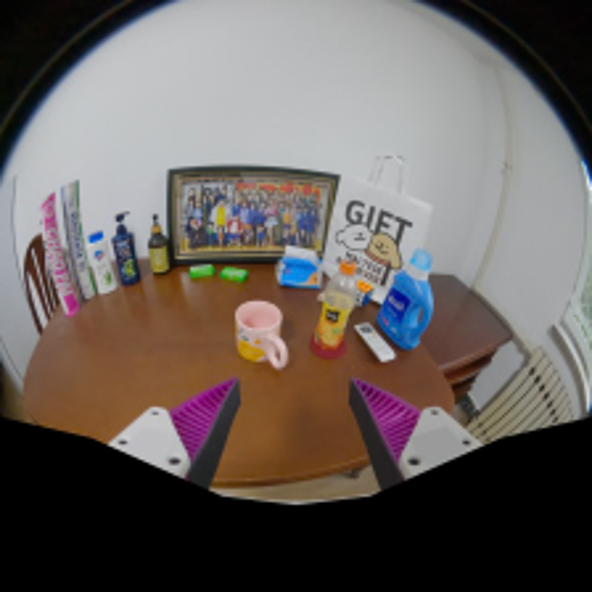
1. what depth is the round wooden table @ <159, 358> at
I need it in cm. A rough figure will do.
52
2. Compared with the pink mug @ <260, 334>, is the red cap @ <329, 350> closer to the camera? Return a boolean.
False
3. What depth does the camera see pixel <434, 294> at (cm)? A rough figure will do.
119
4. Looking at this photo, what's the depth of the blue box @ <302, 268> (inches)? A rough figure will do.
35
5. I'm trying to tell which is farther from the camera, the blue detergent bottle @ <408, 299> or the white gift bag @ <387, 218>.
white gift bag
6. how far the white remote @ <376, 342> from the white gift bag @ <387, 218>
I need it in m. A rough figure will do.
0.42
